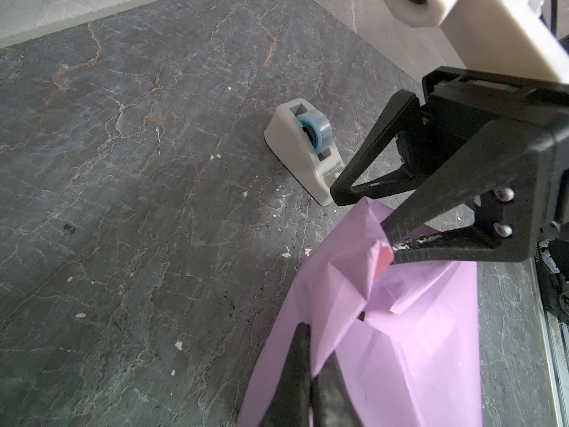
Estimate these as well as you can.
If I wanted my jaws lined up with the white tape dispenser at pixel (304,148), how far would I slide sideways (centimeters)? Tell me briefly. Probably 0.6 centimetres to the left.
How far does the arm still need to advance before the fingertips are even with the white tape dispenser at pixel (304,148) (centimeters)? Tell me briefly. 20.3 centimetres forward.
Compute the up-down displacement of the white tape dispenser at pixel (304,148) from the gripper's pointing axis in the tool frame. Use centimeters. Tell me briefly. Offset is 1.9 centimetres up.
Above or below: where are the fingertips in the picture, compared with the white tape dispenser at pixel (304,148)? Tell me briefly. In the picture, the fingertips are below the white tape dispenser at pixel (304,148).
